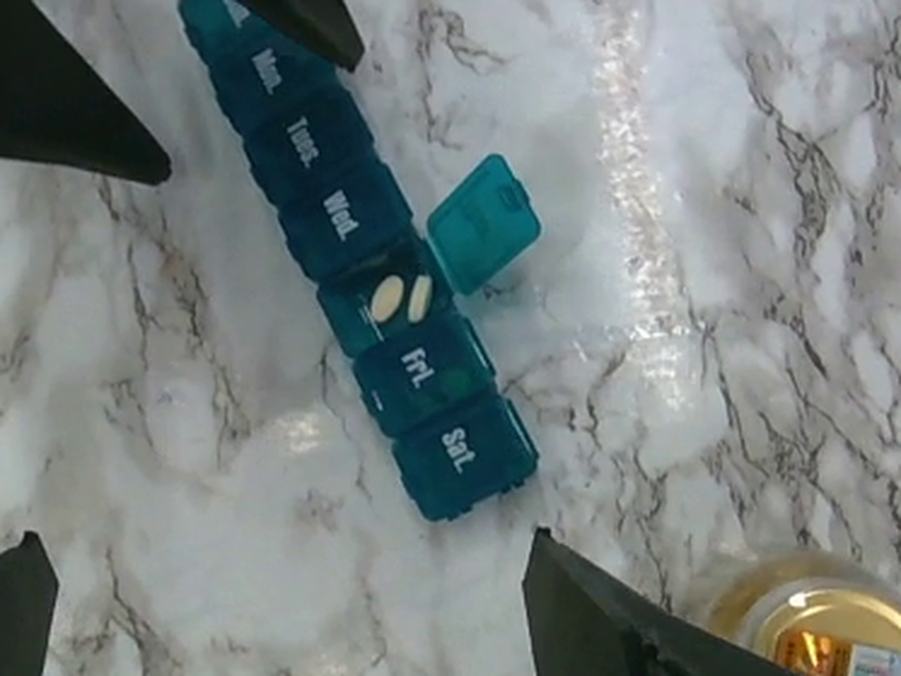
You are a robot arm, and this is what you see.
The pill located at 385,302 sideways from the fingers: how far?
About 2.6cm right, I think.
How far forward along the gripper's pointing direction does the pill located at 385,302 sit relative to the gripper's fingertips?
The pill located at 385,302: 15.1cm.
